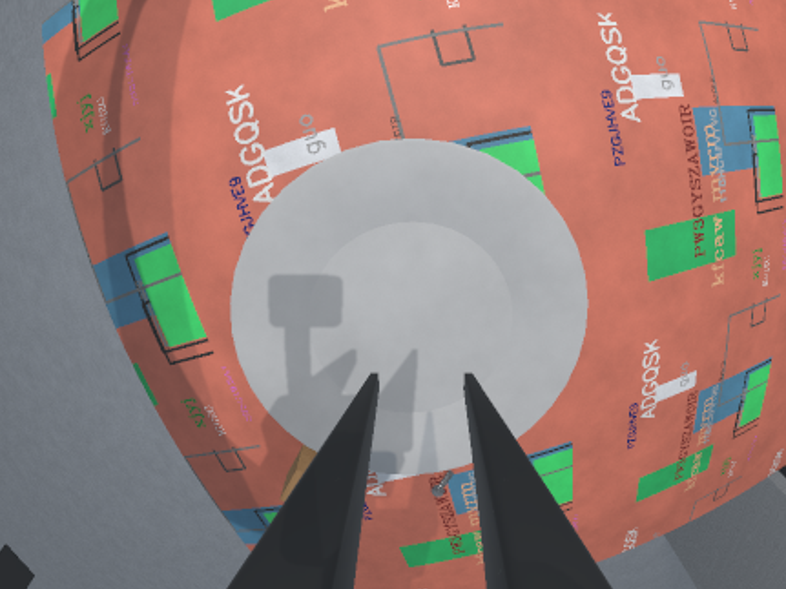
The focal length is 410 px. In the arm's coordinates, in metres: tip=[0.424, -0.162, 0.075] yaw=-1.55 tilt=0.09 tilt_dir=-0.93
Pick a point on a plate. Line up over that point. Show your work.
Plate: pixel (409, 299)
Spot straight below the gripper: (409, 300)
Offset right in the picture ~ 0.000 m
Offset up in the picture ~ 0.000 m
Picture right, in the arm's axes = (cos(yaw), sin(yaw)) = (cos(-1.55), sin(-1.55)) = (0.021, -1.000)
Picture up, in the arm's axes = (-sin(yaw), cos(yaw)) = (1.000, 0.021)
Move = offset right * picture right + offset up * picture up = 0.000 * (0.021, -1.000) + 0.000 * (1.000, 0.021) = (0.000, 0.000) m
Target = tip + move = (0.424, -0.162) + (0.000, 0.000) = (0.424, -0.162) m
Distance to move = sqrt(0.000**2 + 0.000**2) = 0.000 m
Already lined up (within 0.02 m)? 0.000 < 0.02, so yes
